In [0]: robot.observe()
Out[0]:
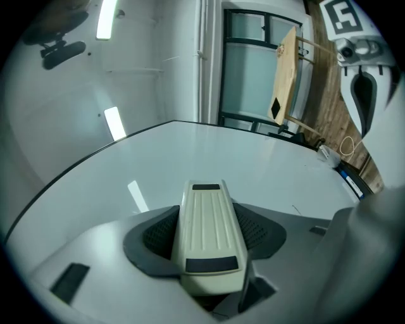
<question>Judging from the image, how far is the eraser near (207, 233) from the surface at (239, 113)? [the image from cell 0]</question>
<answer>85.9 inches</answer>
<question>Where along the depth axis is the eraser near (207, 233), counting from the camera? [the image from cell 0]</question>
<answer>2.5 inches</answer>
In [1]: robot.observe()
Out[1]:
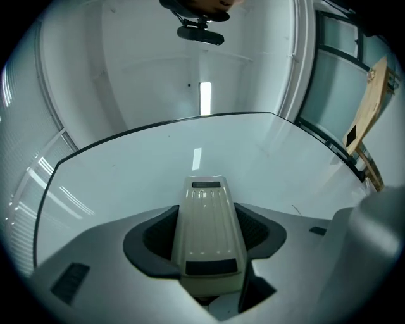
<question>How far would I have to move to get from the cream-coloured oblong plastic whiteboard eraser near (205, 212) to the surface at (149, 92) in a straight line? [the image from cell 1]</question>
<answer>65.0 inches</answer>
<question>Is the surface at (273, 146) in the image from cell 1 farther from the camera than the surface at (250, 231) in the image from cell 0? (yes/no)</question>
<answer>Yes</answer>
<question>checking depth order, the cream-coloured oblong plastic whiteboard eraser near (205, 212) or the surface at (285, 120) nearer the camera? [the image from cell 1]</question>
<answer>The cream-coloured oblong plastic whiteboard eraser near (205, 212)</answer>
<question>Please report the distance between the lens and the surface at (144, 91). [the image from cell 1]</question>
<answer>41.4 inches</answer>
